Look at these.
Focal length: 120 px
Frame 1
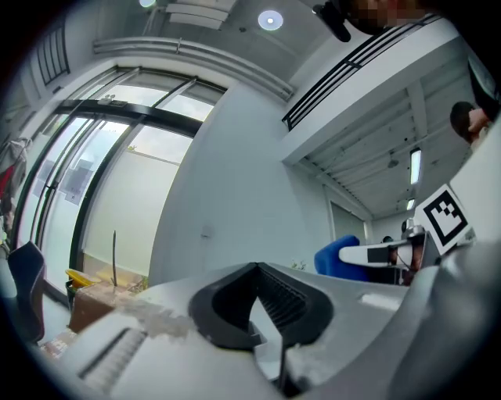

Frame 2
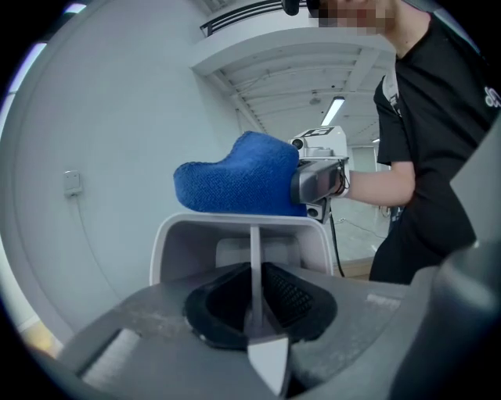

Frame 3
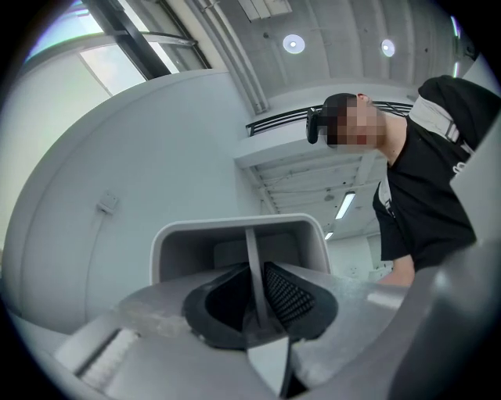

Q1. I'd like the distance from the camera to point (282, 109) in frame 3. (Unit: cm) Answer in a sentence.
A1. The distance from the camera to point (282, 109) in frame 3 is 245.3 centimetres.

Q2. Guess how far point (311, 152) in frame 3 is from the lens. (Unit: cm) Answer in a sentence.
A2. Along the camera's viewing axis, point (311, 152) in frame 3 is 155.9 centimetres out.

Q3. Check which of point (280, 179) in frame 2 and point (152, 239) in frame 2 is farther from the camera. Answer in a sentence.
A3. For point (280, 179) in frame 2 versus point (152, 239) in frame 2, the deeper object is point (152, 239) in frame 2.

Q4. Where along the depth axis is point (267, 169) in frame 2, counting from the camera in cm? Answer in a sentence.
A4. Point (267, 169) in frame 2 has a depth from the camera of 7.4 centimetres.

